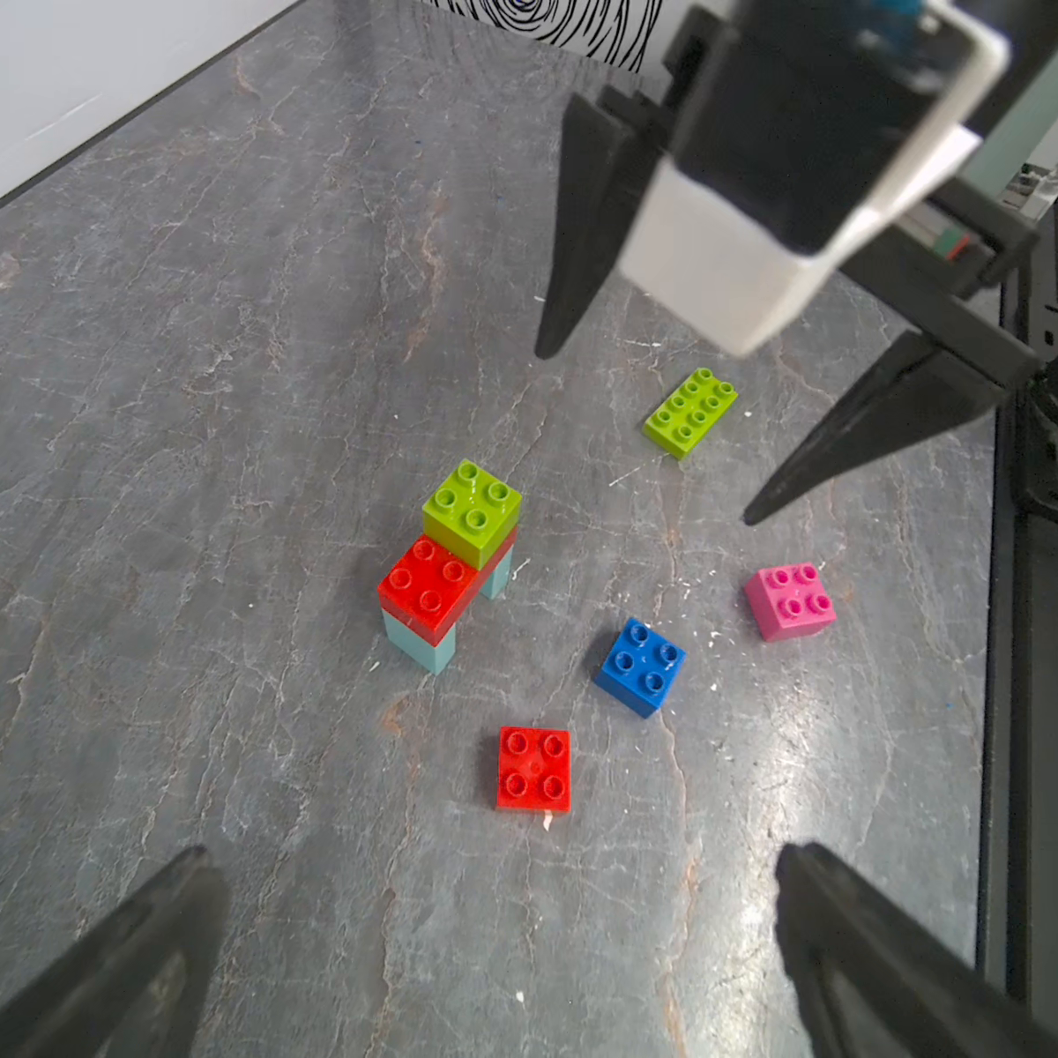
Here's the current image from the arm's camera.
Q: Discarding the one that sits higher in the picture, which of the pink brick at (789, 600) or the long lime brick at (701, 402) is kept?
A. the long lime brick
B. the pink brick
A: B. the pink brick
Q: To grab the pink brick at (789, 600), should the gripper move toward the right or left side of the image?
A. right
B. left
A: A. right
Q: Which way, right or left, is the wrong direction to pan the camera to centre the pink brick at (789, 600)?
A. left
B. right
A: A. left
